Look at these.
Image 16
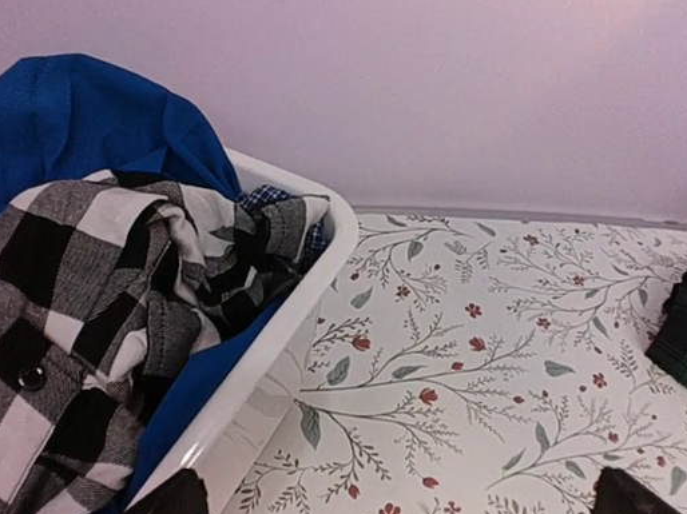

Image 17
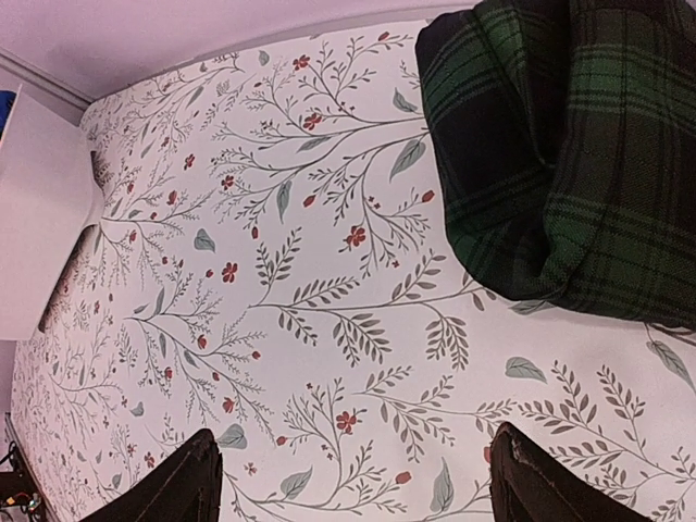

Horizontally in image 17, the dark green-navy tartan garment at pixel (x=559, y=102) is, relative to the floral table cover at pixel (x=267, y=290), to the right.
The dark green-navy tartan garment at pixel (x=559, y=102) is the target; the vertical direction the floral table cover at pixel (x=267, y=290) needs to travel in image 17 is up.
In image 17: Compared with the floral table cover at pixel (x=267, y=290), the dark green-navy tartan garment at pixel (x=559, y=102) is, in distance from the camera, closer.
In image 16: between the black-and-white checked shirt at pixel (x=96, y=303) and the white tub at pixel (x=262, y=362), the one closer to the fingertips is the white tub.
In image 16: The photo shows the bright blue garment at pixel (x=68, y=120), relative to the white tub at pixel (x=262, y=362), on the left.
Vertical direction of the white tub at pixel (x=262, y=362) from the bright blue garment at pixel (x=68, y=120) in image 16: down
